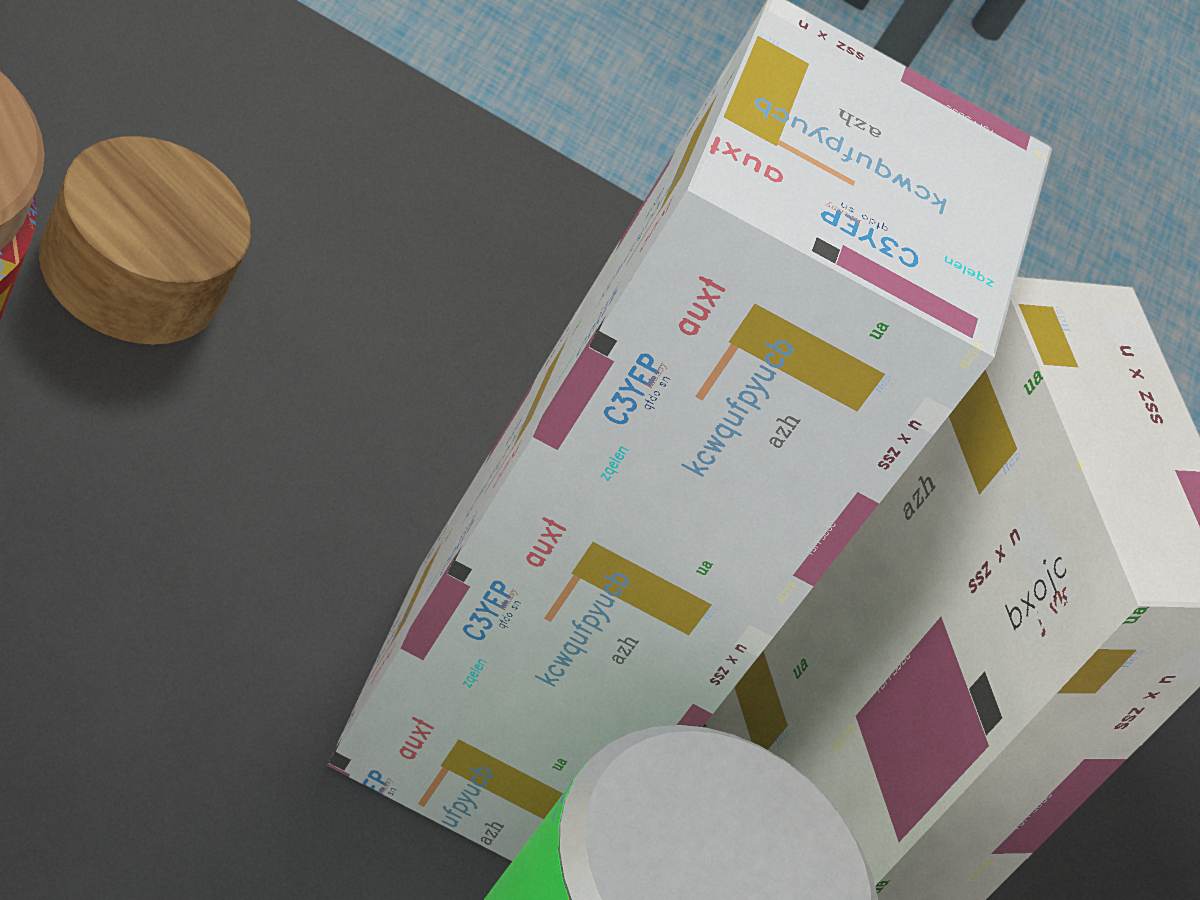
[INFO] the cylinder at column 144, row 240 or the spot at pixel column 487, row 555 in front: spot at pixel column 487, row 555
[INFO] range delta the spot at pixel column 54, row 717 minus the box at column 703, row 426 (millimetres): 88
[INFO] excess range of the spot at pixel column 835, row 799 relative to the spot at pixel column 617, row 286 (millimetres): 106
[INFO] the spot at pixel column 752, row 772 observed depth (millimetres): 606
